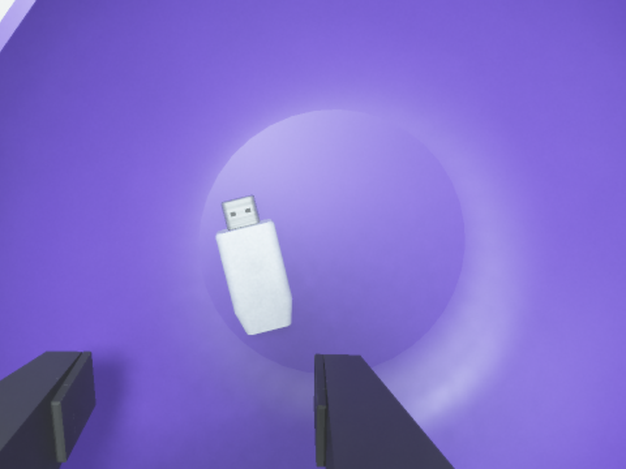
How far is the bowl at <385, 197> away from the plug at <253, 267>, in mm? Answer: I get 38 millimeters.
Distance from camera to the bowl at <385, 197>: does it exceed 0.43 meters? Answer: no
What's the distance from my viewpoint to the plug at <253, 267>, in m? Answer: Approximately 0.174 meters.
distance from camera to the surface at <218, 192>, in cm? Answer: 17.8 centimeters from the camera.
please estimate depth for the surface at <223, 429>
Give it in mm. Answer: 181 millimeters from the camera.
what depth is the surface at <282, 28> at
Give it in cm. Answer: It's 16.8 centimeters away.
